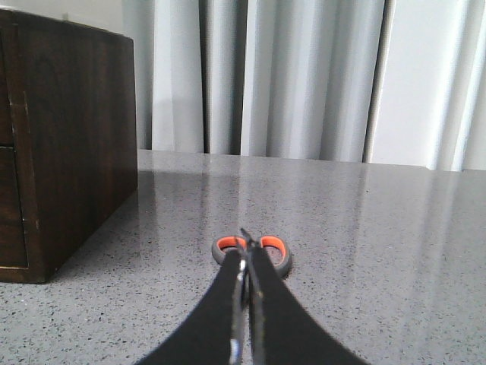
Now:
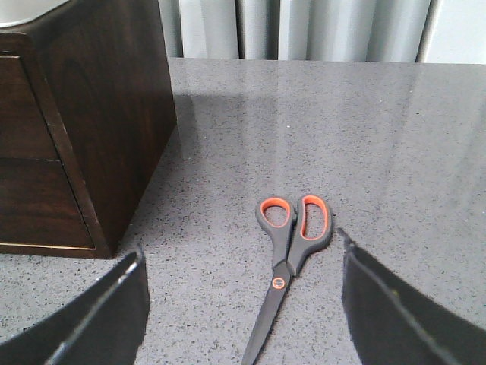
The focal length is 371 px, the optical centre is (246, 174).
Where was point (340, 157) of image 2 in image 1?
[298, 216]
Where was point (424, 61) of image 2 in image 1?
[369, 161]
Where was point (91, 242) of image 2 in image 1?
[24, 259]
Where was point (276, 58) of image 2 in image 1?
[238, 154]
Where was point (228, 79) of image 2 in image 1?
[193, 164]
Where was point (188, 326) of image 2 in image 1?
[124, 342]
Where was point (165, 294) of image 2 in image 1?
[101, 314]
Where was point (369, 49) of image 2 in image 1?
[320, 154]
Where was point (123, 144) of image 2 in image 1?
[80, 167]
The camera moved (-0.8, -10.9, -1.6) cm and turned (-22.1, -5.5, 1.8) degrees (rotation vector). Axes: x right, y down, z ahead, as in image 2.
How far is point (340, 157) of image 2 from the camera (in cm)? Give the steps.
Same point in image 1: (298, 216)
Lens distortion: small
Without the rotation = (298, 216) rotated by (22.1, 5.5, -1.8) degrees = (337, 67)
Disparity in y = 67 − 157 = -90 px
Pixels from centre = 67 − 174 = -107 px
Depth = (focal length × move down − pixels from centre × move ahead) ÷ disparity = (371 × (-10.9) − (-107) × (-1.6)) ÷ (-90) = (-4043.9 − 171.2) ÷ (-90) = -4215.1 ÷ (-90) = 46.8 cm
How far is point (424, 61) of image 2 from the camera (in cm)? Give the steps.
Same point in image 1: (369, 161)
Lens distortion: small
Without the rotation = (369, 161) rotated by (22.1, 5.5, -1.8) degrees = (422, -1)
Disparity in y = -1 − 61 = -62 px
Pixels from centre = -1 − 174 = -175 px
Depth = (focal length × move down − pixels from centre × move ahead) ÷ disparity = (371 × (-10.9) − (-175) × (-1.6)) ÷ (-62) = (-4043.9 − 280) ÷ (-62) = -4323.9 ÷ (-62) = 69.7 cm
